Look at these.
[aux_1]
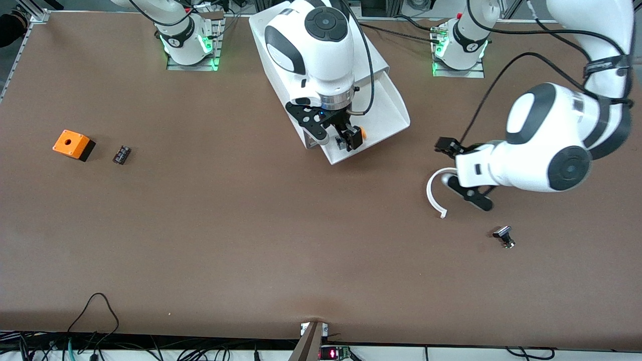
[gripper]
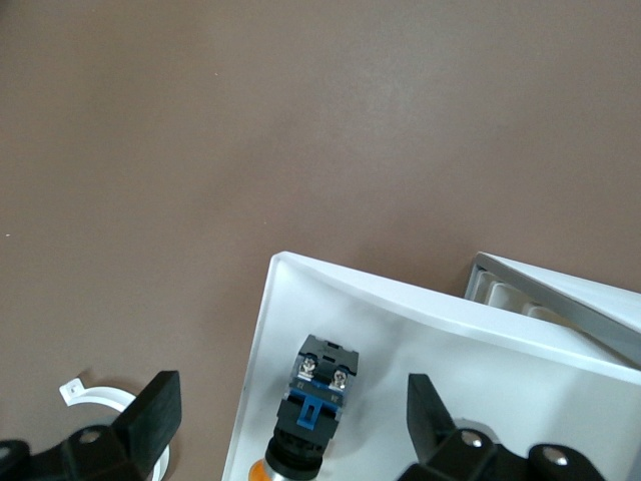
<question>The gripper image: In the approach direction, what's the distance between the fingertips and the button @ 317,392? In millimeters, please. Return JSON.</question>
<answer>{"estimate_mm": 16}</answer>
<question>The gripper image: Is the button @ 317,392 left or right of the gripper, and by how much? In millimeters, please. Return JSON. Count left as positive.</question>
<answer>{"left_mm": -9}</answer>
